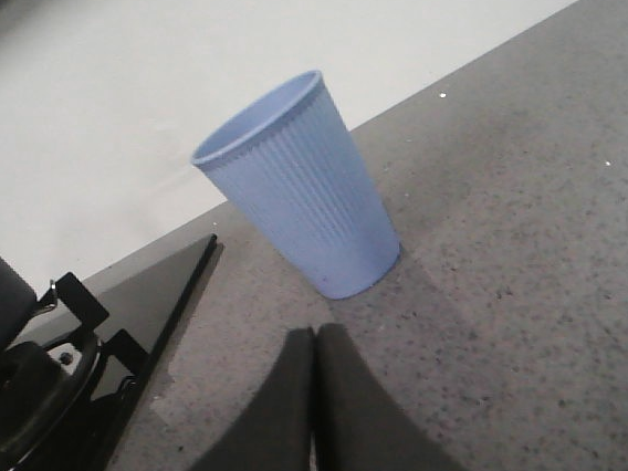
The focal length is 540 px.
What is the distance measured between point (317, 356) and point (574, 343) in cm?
13.5

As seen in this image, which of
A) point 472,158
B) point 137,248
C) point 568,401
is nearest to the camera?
point 568,401

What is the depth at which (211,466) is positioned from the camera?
67 mm

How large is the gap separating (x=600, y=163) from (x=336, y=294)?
0.15 m

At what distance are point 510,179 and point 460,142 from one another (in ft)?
0.29

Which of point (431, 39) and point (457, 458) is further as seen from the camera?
point (431, 39)

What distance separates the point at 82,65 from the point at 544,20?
444mm

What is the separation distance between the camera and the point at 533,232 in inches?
10.15

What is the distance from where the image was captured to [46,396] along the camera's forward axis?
15.50 inches

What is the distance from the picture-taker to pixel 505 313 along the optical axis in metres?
0.23

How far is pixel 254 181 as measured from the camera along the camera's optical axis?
0.26 meters

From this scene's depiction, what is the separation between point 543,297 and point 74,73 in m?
0.50

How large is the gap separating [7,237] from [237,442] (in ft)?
2.18

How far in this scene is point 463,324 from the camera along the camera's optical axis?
0.768 feet

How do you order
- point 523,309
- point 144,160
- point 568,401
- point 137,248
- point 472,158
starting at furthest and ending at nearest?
point 137,248, point 144,160, point 472,158, point 523,309, point 568,401

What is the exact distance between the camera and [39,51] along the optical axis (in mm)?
536

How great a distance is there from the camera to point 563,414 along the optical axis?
177 millimetres

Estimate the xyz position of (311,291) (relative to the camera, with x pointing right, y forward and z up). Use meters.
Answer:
(-0.002, 0.332, -0.034)

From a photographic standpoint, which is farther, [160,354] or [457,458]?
[160,354]

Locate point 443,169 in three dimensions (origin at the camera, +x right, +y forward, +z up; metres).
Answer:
(0.088, 0.368, 0.045)

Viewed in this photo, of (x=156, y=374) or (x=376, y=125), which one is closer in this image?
(x=156, y=374)

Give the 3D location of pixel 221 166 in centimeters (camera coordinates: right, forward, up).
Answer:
(-4.4, 25.6, 3.3)

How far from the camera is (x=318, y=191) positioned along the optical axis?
0.26 m
